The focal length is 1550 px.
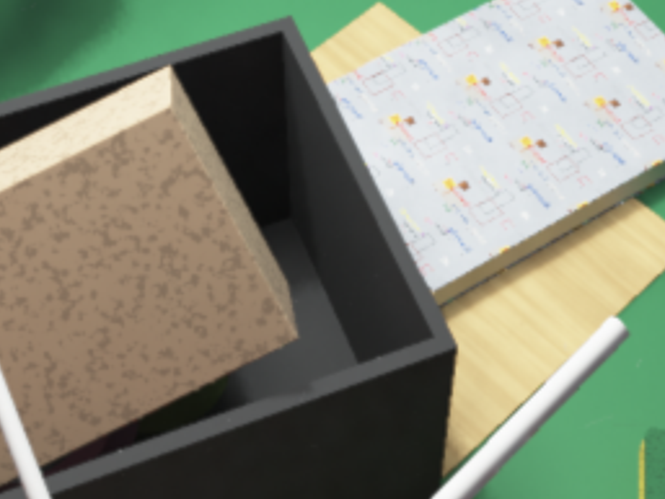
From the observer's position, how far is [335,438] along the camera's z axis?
0.689 m

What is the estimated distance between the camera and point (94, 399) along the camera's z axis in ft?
2.097

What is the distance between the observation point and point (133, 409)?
25.30 inches

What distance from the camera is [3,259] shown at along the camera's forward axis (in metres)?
0.615

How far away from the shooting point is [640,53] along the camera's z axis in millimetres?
934

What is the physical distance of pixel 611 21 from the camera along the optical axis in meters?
0.947

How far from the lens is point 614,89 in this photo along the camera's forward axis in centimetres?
91.9
